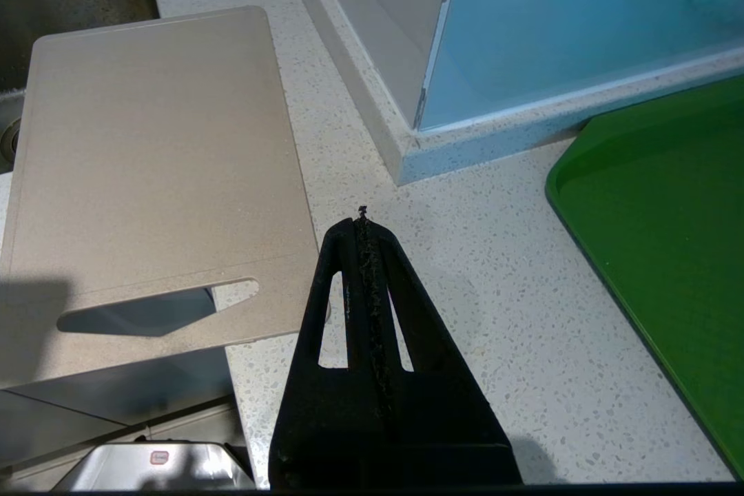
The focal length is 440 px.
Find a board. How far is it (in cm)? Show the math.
Pixel: (149, 186)
Endpoints: (6, 216), (299, 163)
Size in the image = √((299 − 6)² + (216 − 163)²) = 298 px
Actual size ≈ 25.7 cm
Depth = focal length × actual size / size in the image = 440 × 25.7 / 298 = 37.9 cm
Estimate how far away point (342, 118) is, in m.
0.420
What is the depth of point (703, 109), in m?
0.375
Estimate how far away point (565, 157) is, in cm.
36.8
